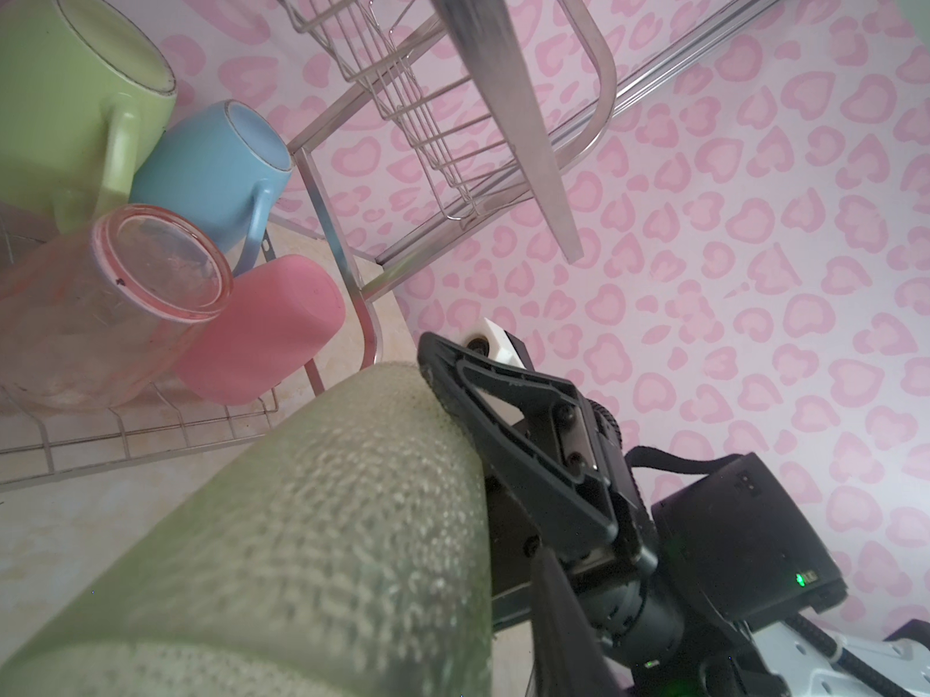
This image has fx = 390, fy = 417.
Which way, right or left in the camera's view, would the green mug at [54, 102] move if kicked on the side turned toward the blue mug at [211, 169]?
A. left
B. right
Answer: A. left
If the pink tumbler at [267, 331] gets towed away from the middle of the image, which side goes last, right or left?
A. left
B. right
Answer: B. right
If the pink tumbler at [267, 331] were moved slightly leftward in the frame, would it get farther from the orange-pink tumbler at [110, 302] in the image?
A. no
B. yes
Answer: A. no
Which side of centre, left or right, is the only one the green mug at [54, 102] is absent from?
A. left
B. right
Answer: B. right
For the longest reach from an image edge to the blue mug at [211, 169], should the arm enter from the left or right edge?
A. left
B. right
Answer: B. right
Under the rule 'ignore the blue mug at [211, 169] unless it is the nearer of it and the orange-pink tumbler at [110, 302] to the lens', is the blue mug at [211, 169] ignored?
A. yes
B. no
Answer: A. yes
